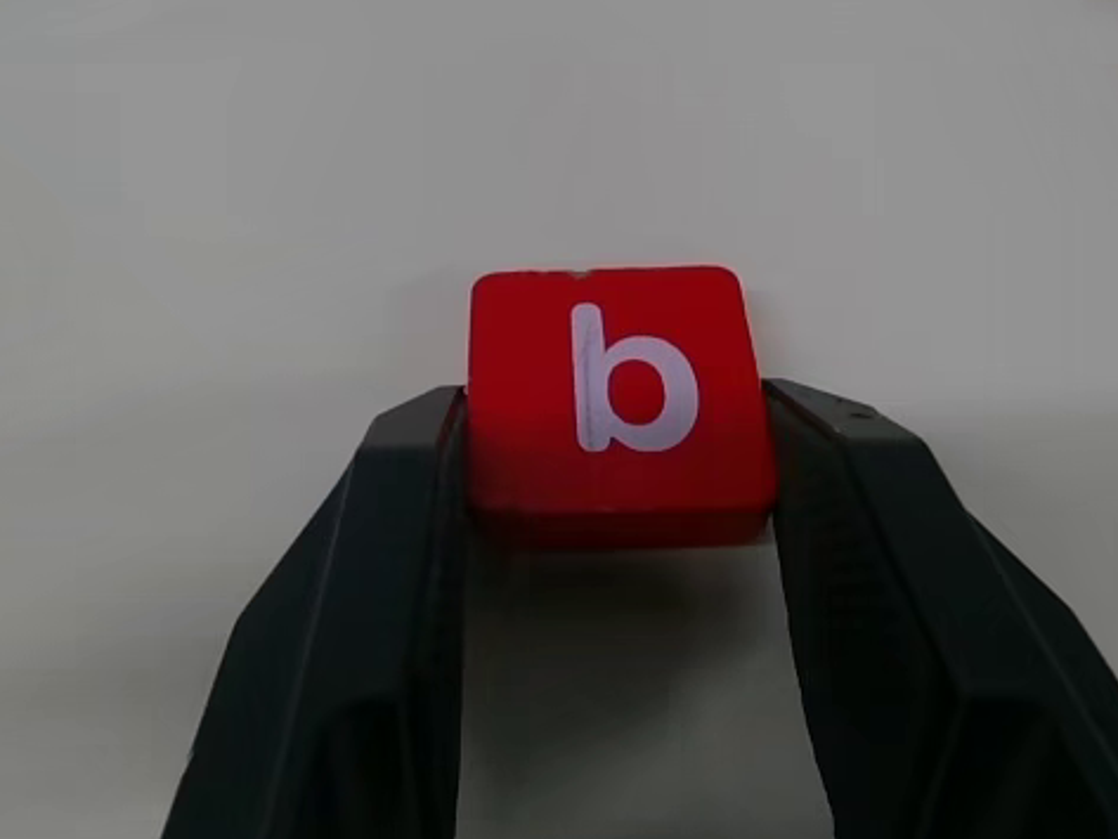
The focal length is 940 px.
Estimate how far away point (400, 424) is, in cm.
8.5
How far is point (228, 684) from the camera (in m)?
0.061
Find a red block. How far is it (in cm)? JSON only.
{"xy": [615, 405], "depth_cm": 9.4}
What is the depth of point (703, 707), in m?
0.100
